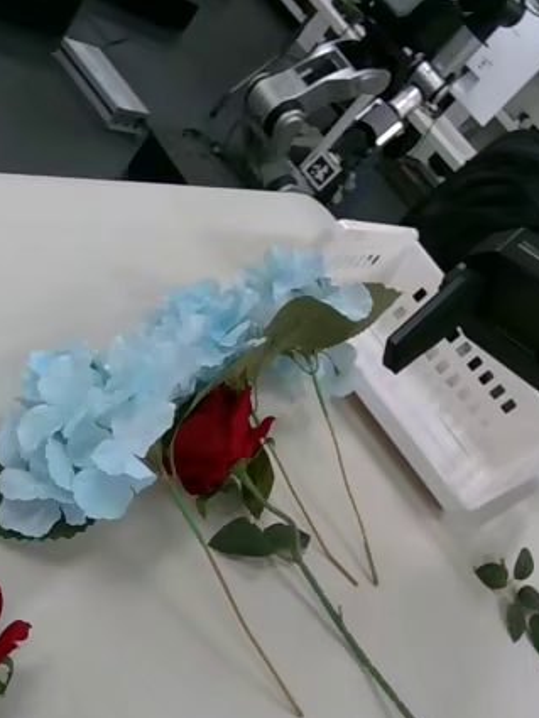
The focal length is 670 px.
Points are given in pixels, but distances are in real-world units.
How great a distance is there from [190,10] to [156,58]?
63.4 cm

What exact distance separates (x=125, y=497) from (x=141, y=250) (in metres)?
0.379

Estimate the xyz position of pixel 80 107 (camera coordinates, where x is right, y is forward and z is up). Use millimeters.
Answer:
(-695, 2558, 920)

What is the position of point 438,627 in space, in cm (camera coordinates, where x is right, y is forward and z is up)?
(15.5, 58.3, -24.8)

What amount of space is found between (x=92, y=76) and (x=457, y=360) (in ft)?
7.101

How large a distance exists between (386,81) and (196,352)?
205.2 centimetres

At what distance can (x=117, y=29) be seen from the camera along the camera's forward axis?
3272 millimetres

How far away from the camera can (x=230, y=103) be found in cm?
357.5

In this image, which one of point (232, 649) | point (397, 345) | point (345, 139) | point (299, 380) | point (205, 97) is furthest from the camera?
point (205, 97)

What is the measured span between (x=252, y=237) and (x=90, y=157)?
1689mm

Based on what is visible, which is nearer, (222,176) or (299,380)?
(299,380)

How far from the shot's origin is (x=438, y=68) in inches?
85.53

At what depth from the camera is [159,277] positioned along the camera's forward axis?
66.2cm

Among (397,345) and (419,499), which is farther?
(419,499)

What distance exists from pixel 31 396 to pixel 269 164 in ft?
6.863

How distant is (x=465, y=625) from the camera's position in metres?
0.614

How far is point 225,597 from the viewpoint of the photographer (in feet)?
1.463

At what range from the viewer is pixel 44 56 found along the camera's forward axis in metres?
2.617

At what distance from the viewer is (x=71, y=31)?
2905 mm

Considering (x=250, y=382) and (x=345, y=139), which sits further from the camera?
(x=345, y=139)

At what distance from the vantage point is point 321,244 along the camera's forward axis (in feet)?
2.537

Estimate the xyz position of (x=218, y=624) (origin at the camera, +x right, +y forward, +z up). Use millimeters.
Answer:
(-34, 427, -177)

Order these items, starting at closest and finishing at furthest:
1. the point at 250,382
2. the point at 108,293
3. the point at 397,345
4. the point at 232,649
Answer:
the point at 397,345
the point at 232,649
the point at 250,382
the point at 108,293
